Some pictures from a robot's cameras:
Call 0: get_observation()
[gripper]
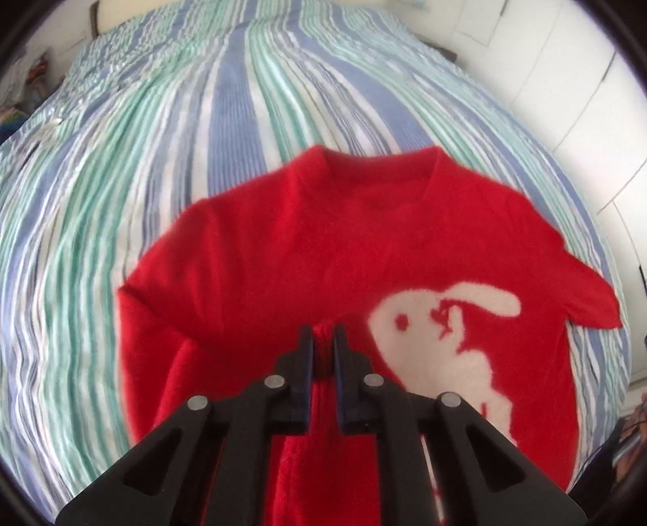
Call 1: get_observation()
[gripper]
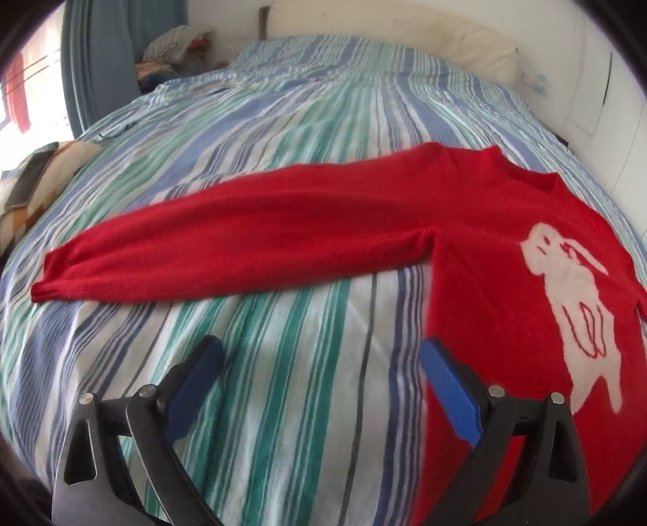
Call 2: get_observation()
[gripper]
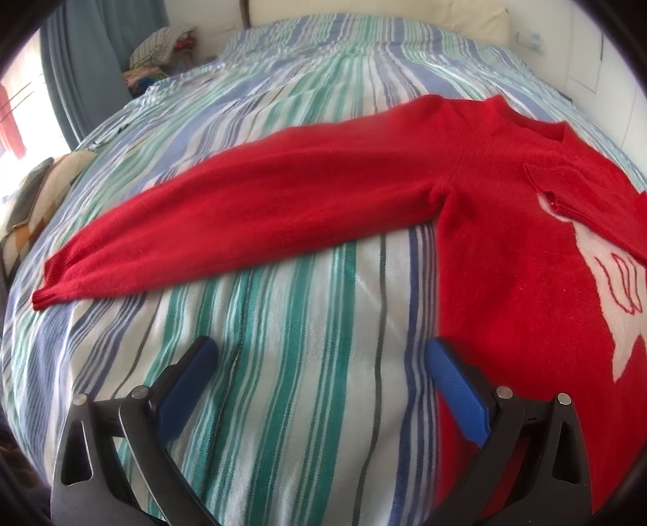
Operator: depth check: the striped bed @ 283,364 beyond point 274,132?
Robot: nope
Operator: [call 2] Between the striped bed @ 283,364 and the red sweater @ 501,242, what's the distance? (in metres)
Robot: 0.122 m
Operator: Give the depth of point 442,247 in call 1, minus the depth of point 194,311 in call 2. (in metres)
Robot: 0.046 m
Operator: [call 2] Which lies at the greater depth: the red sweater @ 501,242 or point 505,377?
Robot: the red sweater @ 501,242
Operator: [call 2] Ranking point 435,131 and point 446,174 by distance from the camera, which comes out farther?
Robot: point 435,131
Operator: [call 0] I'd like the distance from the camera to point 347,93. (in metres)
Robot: 0.293 m
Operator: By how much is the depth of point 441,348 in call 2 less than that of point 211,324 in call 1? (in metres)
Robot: 0.040 m
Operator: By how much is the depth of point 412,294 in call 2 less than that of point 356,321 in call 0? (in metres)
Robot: 0.059 m
